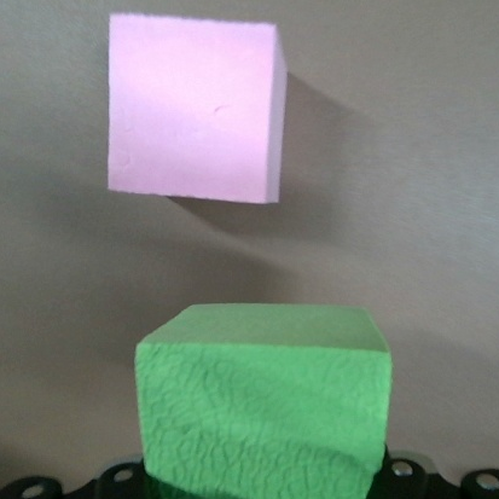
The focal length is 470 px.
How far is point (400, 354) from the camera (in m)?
0.233
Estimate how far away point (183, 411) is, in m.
0.108
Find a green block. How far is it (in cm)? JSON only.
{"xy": [262, 399], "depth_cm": 10.9}
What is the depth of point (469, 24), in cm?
21.3
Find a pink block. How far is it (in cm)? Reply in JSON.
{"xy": [196, 85], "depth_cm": 16.5}
